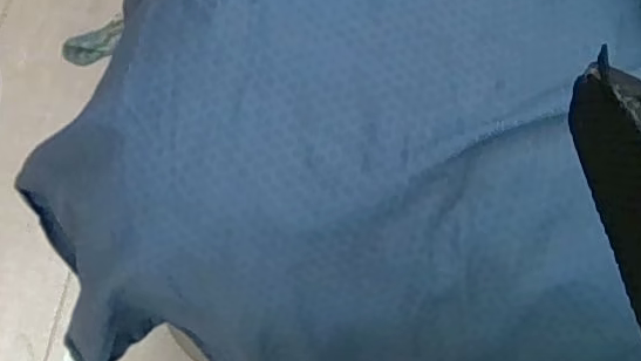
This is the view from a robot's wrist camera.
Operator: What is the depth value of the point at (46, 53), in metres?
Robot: 0.919 metres
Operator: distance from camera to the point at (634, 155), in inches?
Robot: 4.4 inches
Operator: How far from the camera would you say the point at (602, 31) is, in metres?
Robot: 0.462 metres
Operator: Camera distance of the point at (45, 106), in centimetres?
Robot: 89.9 centimetres
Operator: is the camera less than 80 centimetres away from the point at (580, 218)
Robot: yes
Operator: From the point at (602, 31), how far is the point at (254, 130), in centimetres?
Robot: 21.8 centimetres
